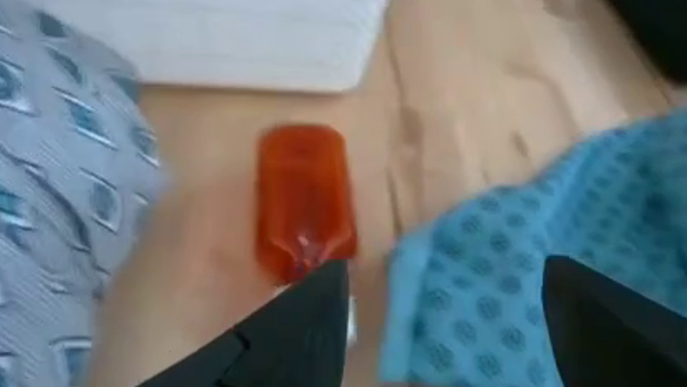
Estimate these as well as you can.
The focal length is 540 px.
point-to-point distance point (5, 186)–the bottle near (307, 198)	10.8 cm
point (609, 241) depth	26.9 cm
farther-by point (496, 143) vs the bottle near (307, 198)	8.3 cm
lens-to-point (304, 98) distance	31.4 cm
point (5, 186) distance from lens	15.6 cm
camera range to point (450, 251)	23.6 cm
